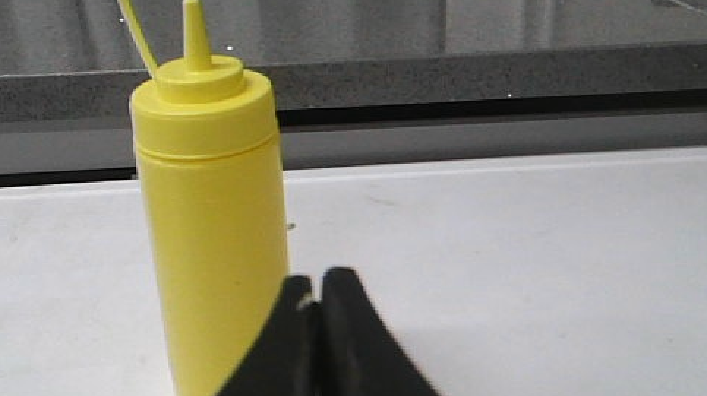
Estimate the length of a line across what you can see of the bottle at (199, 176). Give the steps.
Real span ≈ 5.6 cm
Edge pixels: (141, 187), (279, 163)
Span in pixels = √((279 - 141)² + (187 - 163)²) = 140 px
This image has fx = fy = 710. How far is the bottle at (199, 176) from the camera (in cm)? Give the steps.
Distance from the camera = focal length · real span / span in pixels = 710 · 5.6 / 140 = 28.4 cm
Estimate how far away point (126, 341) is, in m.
0.396
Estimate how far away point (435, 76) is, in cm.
55.0
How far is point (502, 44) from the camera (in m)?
0.564
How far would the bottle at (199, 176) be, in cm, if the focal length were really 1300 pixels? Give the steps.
Distance from the camera = focal length · real span / span in pixels = 1300 · 5.6 / 140 = 52.0 cm
